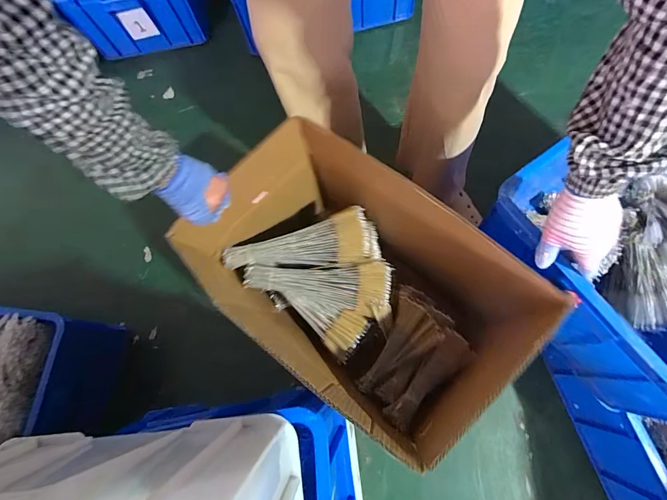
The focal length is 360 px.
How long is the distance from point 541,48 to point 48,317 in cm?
157.4

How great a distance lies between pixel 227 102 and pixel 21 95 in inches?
41.15

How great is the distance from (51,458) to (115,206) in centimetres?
113.8

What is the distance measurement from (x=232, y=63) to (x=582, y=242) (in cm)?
125.7

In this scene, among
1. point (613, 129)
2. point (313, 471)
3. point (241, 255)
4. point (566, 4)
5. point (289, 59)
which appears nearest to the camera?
point (613, 129)

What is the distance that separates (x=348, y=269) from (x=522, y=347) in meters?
0.35

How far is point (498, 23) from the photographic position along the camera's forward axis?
0.48m

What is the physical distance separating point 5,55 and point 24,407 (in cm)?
70.8

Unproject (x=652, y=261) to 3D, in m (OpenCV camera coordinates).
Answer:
(0.525, 0.019, 0.587)

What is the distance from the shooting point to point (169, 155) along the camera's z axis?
458 millimetres

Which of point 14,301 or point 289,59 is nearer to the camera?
point 289,59

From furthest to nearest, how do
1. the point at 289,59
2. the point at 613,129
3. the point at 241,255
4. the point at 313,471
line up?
the point at 241,255 → the point at 289,59 → the point at 313,471 → the point at 613,129

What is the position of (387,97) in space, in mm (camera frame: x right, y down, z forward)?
(172, -487, 1136)

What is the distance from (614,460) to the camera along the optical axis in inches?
27.43

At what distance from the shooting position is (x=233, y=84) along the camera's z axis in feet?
4.17

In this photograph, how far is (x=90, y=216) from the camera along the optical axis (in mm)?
1272

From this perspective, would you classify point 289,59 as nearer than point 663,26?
No

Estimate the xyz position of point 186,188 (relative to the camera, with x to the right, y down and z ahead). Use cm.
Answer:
(-20.8, -8.7, 50.3)

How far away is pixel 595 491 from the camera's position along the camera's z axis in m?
0.75

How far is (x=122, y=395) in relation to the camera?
0.85 metres

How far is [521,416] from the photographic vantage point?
0.82 meters

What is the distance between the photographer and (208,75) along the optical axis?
1256 mm

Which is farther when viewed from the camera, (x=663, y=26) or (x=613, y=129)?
(x=613, y=129)
